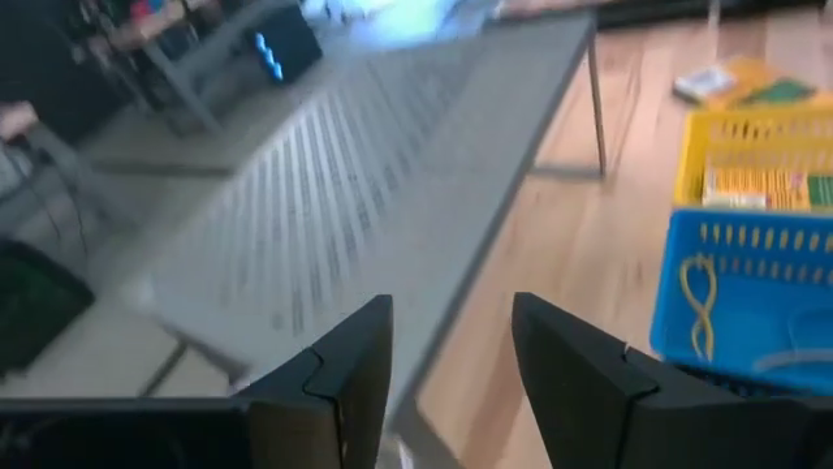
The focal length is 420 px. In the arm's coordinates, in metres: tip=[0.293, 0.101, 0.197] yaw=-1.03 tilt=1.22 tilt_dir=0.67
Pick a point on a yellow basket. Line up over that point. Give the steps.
Yellow basket: at (756, 138)
Where the gripper would land: (506, 406)
Error right in the picture ≈ 0.217 m
Error up in the picture ≈ 0.233 m
Picture right, in the arm's axes = (cos(yaw), sin(yaw)) = (cos(-1.03), sin(-1.03)) = (0.515, -0.857)
Picture up, in the arm's axes = (-sin(yaw), cos(yaw)) = (0.857, 0.515)
Move = error right × picture right + error up × picture up = 0.217 × (0.515, -0.857) + 0.233 × (0.857, 0.515) = (0.311, -0.066) m
Target = tip + move = (0.293, 0.101) + (0.311, -0.066) = (0.604, 0.035) m
Length of the move = √(0.311² + (-0.066)²) = 0.318 m
Already lined up (within 0.02 m)? 0.318 ≥ 0.02, so no
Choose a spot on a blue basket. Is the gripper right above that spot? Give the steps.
Blue basket: at (768, 249)
Where the gripper would land: (506, 406)
Error right in the picture ≈ 0.168 m
Error up in the picture ≈ 0.129 m
Picture right, in the arm's axes = (cos(yaw), sin(yaw)) = (cos(-1.03), sin(-1.03)) = (0.515, -0.857)
Picture up, in the arm's axes = (-sin(yaw), cos(yaw)) = (0.857, 0.515)
Move = error right × picture right + error up × picture up = 0.168 × (0.515, -0.857) + 0.129 × (0.857, 0.515) = (0.197, -0.078) m
Target = tip + move = (0.293, 0.101) + (0.197, -0.078) = (0.490, 0.023) m
Length of the move = √(0.197² + (-0.078)²) = 0.212 m
Lined up (within 0.02 m)? 0.212 ≥ 0.02, so no
